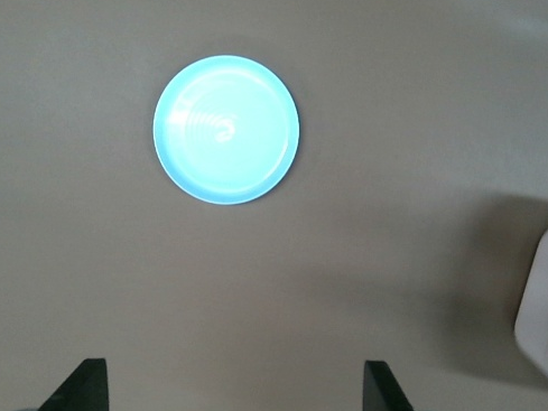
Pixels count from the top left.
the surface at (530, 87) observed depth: 22in
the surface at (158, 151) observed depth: 22in
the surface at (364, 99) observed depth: 22in
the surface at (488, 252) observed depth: 23in
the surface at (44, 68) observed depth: 22in
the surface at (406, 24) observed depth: 22in
